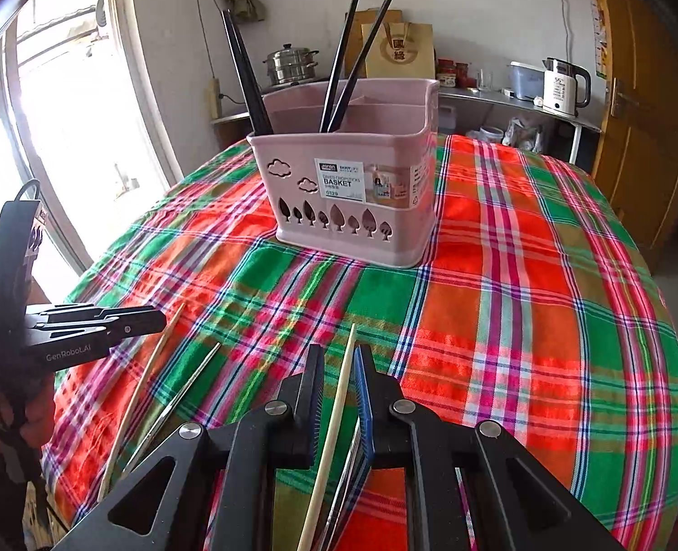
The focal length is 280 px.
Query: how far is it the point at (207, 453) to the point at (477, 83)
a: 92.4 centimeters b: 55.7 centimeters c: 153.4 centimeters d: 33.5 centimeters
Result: c
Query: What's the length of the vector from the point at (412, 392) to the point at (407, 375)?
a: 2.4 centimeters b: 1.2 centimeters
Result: b
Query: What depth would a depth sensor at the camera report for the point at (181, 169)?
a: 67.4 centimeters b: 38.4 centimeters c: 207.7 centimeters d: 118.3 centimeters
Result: d
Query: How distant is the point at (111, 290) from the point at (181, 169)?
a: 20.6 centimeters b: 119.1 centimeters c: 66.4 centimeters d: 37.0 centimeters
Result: b
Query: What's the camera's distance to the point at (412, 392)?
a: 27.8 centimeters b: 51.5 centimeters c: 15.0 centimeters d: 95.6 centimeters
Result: c
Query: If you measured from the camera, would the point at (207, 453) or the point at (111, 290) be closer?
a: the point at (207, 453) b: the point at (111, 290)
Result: a
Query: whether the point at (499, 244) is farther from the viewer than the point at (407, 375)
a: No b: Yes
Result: b
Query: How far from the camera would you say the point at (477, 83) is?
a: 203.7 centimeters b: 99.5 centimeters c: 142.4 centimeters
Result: b
